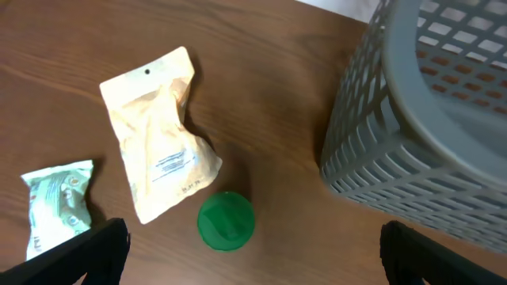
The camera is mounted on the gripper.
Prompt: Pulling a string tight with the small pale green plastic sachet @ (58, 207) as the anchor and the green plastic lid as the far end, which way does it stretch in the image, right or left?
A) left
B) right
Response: B

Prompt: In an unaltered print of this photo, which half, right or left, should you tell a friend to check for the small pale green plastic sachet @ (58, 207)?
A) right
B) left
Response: B

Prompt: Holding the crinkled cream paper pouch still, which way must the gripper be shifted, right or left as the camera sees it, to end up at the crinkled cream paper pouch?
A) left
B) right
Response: A

